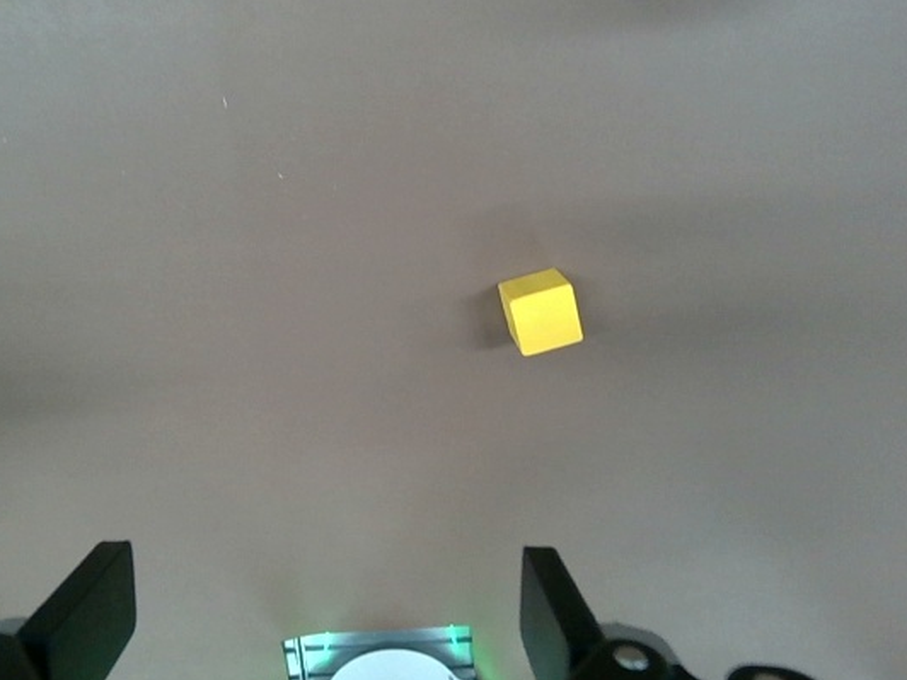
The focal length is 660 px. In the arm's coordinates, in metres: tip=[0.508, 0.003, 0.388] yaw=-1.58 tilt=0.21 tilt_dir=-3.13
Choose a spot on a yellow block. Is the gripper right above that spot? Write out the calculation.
Yellow block: pixel (537, 302)
Going straight down, the gripper lands at: (356, 242)
Error right in the picture: about 0.138 m
Error up in the picture: about -0.039 m
Picture right, in the arm's axes = (cos(yaw), sin(yaw)) = (cos(-1.58), sin(-1.58)) = (-0.009, -1.000)
Picture up, in the arm's axes = (-sin(yaw), cos(yaw)) = (1.000, -0.009)
Move = error right * picture right + error up * picture up = 0.138 * (-0.009, -1.000) + (-0.039) * (1.000, -0.009) = (-0.040, -0.138) m
Target = tip + move = (0.508, 0.003) + (-0.040, -0.138) = (0.468, -0.135) m
Distance to move = sqrt((-0.040)^2 + (-0.138)^2) = 0.144 m
Lined up (within 0.02 m)? 0.144 >= 0.02, so no
